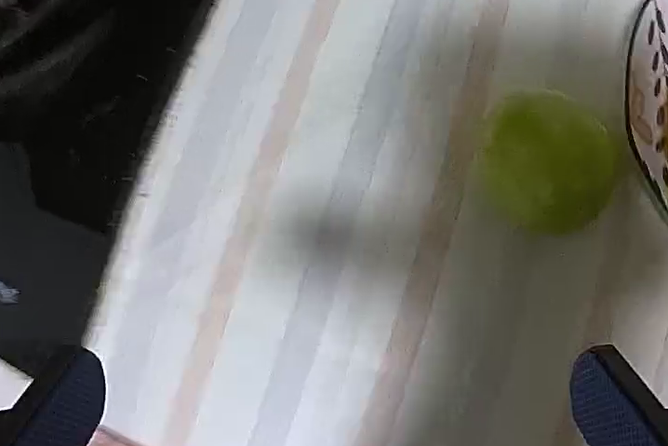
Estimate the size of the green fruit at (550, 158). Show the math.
True size: about 5.4 cm
Endpoints: (516, 227), (578, 103)
Size in pixels = sqrt((578 - 516)^2 + (227 - 103)^2) = 139 px
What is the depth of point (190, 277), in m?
0.263
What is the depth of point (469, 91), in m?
0.265
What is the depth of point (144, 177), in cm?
28.0
